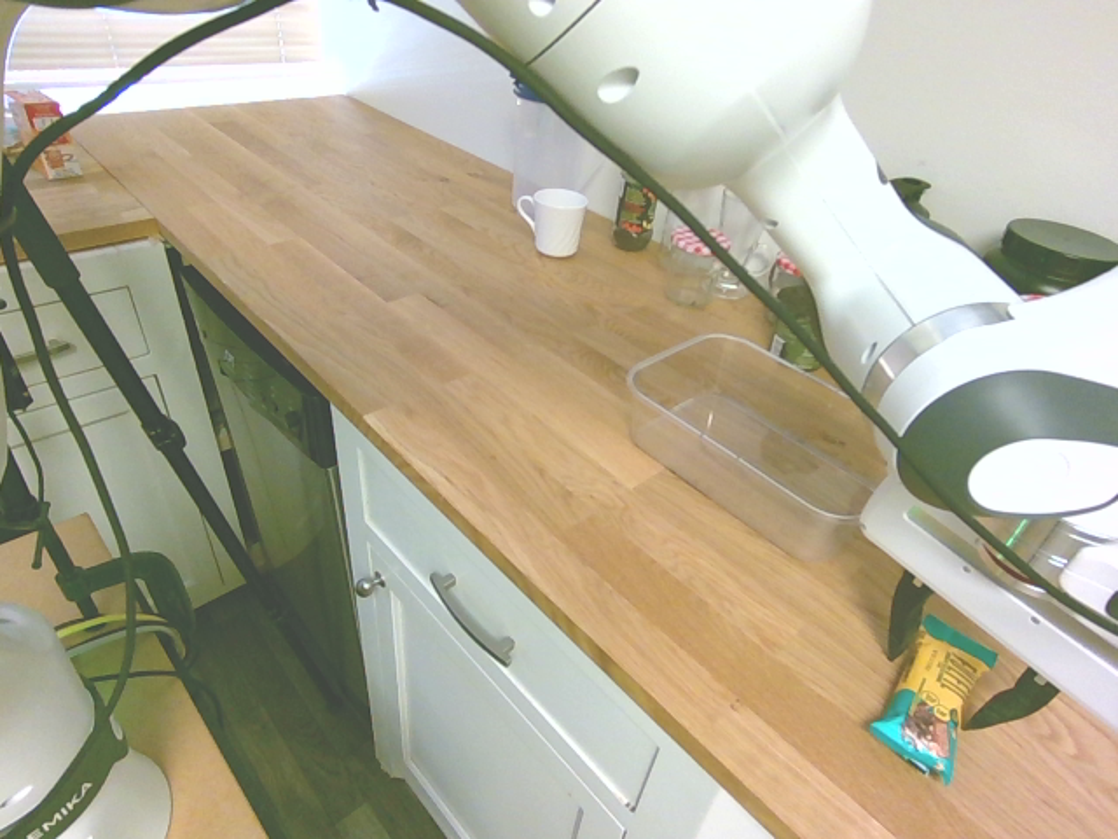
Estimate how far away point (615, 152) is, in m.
0.23
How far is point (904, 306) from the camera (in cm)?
33.8
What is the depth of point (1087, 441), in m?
0.28
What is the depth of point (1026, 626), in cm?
40.8
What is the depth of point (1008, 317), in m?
0.30
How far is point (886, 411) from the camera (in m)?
0.32
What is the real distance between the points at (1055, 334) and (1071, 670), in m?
0.23
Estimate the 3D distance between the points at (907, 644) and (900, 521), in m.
0.12
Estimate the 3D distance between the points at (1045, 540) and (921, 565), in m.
0.11
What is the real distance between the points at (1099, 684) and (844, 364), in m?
0.23
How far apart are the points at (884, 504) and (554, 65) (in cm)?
38.7
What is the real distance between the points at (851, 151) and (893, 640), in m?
0.37
